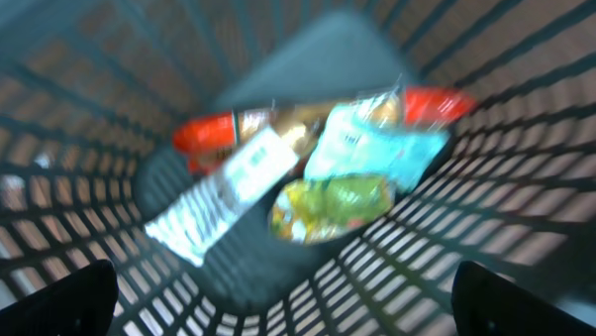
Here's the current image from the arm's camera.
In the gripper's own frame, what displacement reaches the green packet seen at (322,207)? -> Right: 4.5 cm / down: 12.1 cm / forward: 22.0 cm.
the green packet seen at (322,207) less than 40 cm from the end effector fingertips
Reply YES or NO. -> YES.
